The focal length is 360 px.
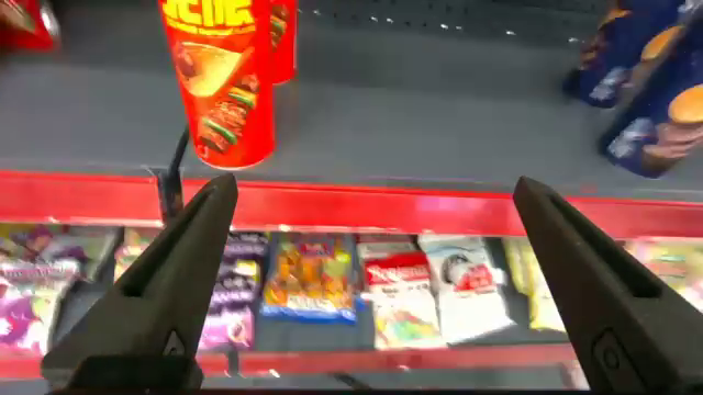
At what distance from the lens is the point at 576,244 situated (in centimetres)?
9.2

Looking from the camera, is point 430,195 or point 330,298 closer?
point 430,195

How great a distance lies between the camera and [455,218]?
0.309 meters

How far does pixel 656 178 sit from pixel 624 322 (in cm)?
35.9

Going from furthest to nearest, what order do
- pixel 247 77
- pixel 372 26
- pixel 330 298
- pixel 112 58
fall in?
pixel 330 298 > pixel 372 26 > pixel 112 58 > pixel 247 77

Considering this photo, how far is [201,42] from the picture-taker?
210mm

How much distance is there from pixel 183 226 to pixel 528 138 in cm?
35.5

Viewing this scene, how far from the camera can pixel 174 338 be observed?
8.1 centimetres

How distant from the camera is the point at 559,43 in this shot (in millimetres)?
518

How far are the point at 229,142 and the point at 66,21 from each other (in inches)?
11.99

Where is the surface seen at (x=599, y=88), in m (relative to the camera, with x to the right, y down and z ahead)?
(0.278, -0.131, 0.405)

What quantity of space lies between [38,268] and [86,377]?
71.9 centimetres

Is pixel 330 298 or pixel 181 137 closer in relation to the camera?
pixel 181 137

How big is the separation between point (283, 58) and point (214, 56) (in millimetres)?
146

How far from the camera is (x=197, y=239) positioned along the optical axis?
95 mm

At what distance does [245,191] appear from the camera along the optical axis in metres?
0.276

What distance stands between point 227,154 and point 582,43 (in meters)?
0.532

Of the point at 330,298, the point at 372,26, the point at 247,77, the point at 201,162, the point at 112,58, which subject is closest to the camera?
the point at 247,77

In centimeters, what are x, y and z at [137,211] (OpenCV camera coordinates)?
(-16.9, 0.6, 28.2)

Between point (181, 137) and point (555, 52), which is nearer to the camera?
point (181, 137)

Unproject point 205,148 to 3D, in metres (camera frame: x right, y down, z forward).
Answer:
(-0.110, -0.042, 0.270)

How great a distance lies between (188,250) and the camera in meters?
0.091

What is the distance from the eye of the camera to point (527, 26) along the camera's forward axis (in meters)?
0.499
